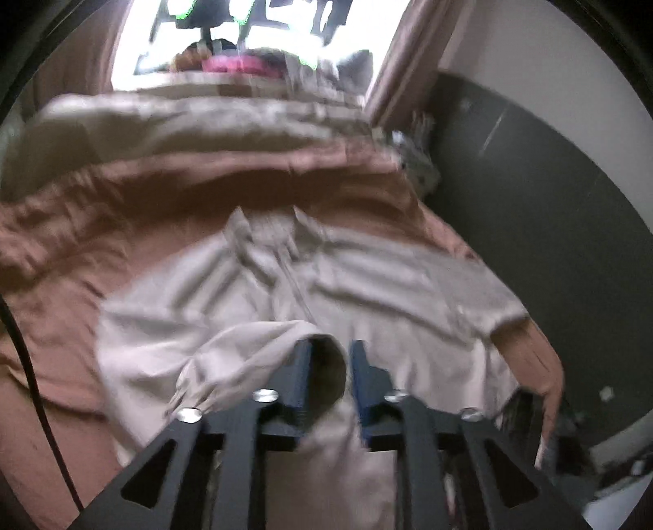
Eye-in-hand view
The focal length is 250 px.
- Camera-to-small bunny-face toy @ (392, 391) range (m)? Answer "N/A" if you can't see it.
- N/A
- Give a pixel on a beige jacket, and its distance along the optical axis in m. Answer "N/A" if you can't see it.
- (367, 281), 0.474 meters
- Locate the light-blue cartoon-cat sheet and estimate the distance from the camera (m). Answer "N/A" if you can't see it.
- N/A
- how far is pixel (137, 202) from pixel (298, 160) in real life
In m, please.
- 0.406 meters
